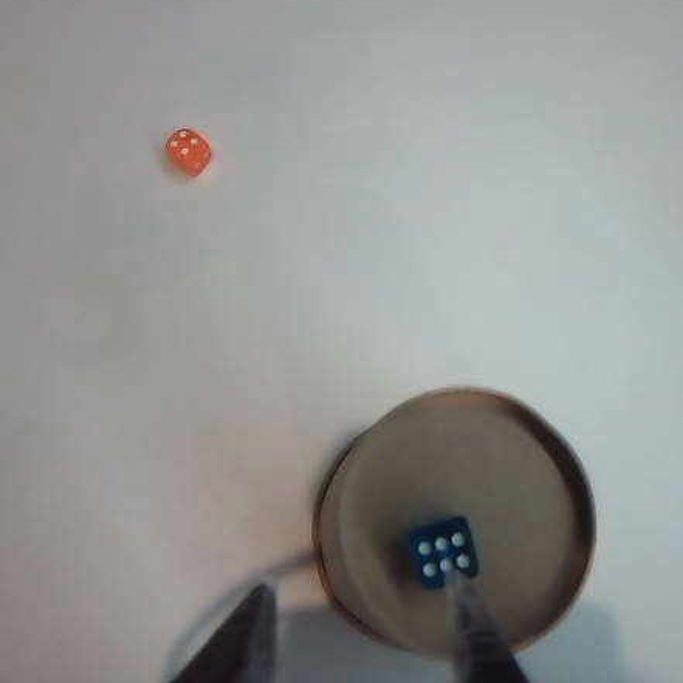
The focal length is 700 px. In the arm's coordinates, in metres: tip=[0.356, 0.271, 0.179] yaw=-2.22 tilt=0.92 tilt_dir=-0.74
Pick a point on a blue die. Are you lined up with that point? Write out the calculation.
Blue die: pixel (440, 549)
Spot straight below the gripper: (358, 581)
Offset right in the picture ≈ 0.014 m
Offset up in the picture ≈ 0.006 m
Picture right, in the arm's axes = (cos(yaw), sin(yaw)) = (cos(-2.22), sin(-2.22)) = (-0.605, -0.797)
Picture up, in the arm's axes = (-sin(yaw), cos(yaw)) = (0.797, -0.605)
Move = offset right × picture right + offset up × picture up = 0.014 × (-0.605, -0.797) + 0.006 × (0.797, -0.605) = (-0.004, -0.015) m
New position = tip + move = (0.356, 0.271) + (-0.004, -0.015) = (0.352, 0.256) m
Length of the move = √((-0.004)² + (-0.015)²) = 0.016 m
Lined up (within 0.02 m)? 0.016 < 0.02, so yes
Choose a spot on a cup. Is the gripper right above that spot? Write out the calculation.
Cup: pixel (522, 483)
Spot straight below the gripper: (358, 581)
Offset right in the picture ≈ 0.032 m
Offset up in the picture ≈ 0.019 m
Picture right, in the arm's axes = (cos(yaw), sin(yaw)) = (cos(-2.22), sin(-2.22)) = (-0.605, -0.797)
Picture up, in the arm's axes = (-sin(yaw), cos(yaw)) = (0.797, -0.605)
Move = offset right × picture right + offset up × picture up = 0.032 × (-0.605, -0.797) + 0.019 × (0.797, -0.605) = (-0.004, -0.037) m
New position = tip + move = (0.356, 0.271) + (-0.004, -0.037) = (0.352, 0.234) m
Length of the move = √((-0.004)² + (-0.037)²) = 0.037 m
Lined up (within 0.02 m)? 0.037 ≥ 0.02, so no
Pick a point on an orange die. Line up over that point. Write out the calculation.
Orange die: pixel (188, 151)
Spot straight below the gripper: (358, 581)
Offset right in the picture ≈ -0.067 m
Offset up in the picture ≈ 0.140 m
Picture right, in the arm's axes = (cos(yaw), sin(yaw)) = (cos(-2.22), sin(-2.22)) = (-0.605, -0.797)
Picture up, in the arm's axes = (-sin(yaw), cos(yaw)) = (0.797, -0.605)
Move = offset right × picture right + offset up × picture up = -0.067 × (-0.605, -0.797) + 0.140 × (0.797, -0.605) = (0.152, -0.031) m
New position = tip + move = (0.356, 0.271) + (0.152, -0.031) = (0.508, 0.240) m
Length of the move = √(0.152² + (-0.031)²) = 0.155 m
Lined up before the move (within 0.02 m)? 0.155 ≥ 0.02, so no
